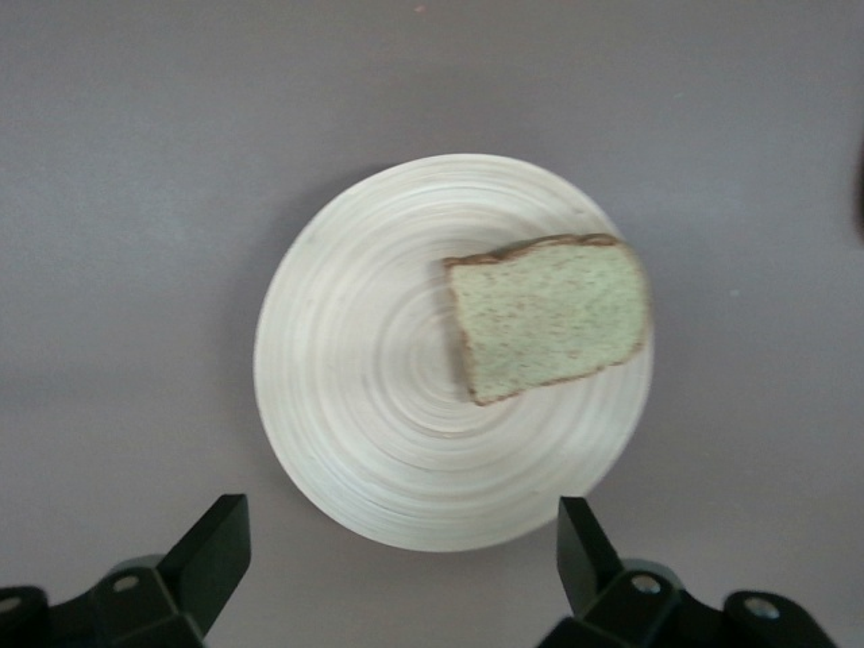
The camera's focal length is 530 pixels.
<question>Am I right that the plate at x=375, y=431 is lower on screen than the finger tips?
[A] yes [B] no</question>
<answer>B</answer>
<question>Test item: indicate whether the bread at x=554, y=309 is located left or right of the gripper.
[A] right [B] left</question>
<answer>A</answer>
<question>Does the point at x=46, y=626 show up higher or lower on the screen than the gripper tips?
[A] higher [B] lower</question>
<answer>B</answer>
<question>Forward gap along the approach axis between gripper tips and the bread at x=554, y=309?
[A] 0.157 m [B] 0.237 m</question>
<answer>B</answer>
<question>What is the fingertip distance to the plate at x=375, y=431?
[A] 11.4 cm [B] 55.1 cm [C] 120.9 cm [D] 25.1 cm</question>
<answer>D</answer>
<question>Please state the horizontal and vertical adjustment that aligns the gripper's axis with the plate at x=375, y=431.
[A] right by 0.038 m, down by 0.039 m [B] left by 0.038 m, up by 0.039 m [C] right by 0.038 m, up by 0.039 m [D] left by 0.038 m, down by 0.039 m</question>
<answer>D</answer>
